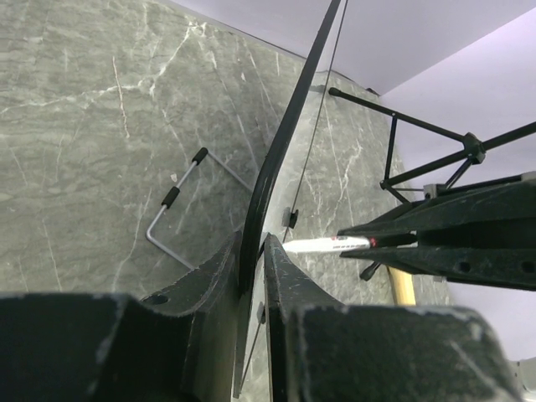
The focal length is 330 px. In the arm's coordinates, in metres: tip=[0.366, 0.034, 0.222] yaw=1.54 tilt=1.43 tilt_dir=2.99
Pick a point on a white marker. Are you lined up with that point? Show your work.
White marker: at (339, 243)
Spot straight below the gripper: (102, 307)
Gap right in the picture ≈ 0.091 m
Gap up in the picture ≈ 0.031 m
Picture right, in the arm's axes = (cos(yaw), sin(yaw)) = (cos(1.54), sin(1.54)) = (0.031, 1.000)
Picture up, in the arm's axes = (-sin(yaw), cos(yaw)) = (-1.000, 0.031)
Move = gap right × picture right + gap up × picture up = 0.091 × (0.031, 1.000) + 0.031 × (-1.000, 0.031) = (-0.028, 0.092) m
Target = tip + move = (0.366, 0.034) + (-0.028, 0.092) = (0.338, 0.126) m
Distance to move = √((-0.028)² + 0.092²) = 0.096 m
Lined up (within 0.02 m)? 0.096 ≥ 0.02, so no
